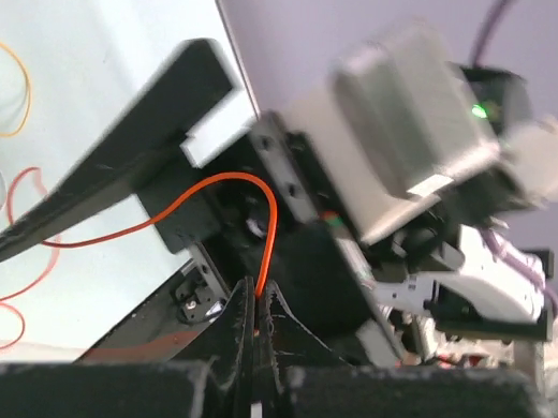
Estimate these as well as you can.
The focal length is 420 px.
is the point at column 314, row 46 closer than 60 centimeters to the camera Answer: Nope.
